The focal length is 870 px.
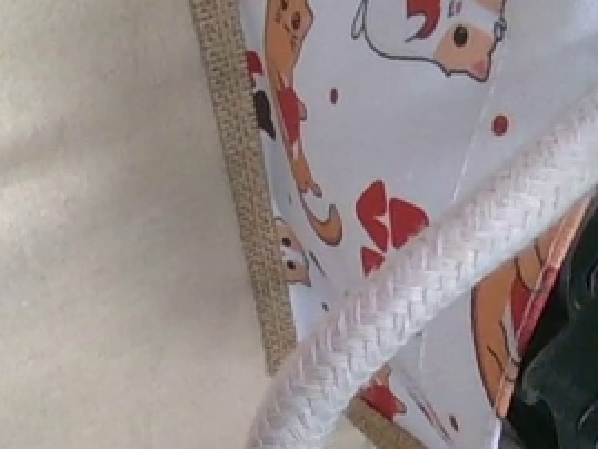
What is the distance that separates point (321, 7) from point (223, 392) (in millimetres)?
163

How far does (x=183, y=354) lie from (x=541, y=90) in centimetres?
18.6

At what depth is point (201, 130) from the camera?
267mm

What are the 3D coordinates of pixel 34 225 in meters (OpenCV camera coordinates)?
(-0.074, 0.001, 0.247)

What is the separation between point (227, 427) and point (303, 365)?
229 mm

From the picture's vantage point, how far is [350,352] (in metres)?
0.093

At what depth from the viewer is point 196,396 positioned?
0.302m

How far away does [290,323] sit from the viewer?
11.20 inches

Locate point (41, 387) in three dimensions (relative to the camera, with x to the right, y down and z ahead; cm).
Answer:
(-8.0, 5.1, 26.6)

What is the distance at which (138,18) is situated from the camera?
24.4 cm

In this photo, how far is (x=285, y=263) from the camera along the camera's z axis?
0.269 meters

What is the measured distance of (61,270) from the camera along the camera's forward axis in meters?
0.256

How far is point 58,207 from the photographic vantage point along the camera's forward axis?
25.0cm

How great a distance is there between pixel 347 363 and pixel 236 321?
0.208 meters

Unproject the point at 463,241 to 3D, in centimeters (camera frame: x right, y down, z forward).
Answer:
(1.8, 0.2, 9.3)

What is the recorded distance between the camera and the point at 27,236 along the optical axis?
24.7cm
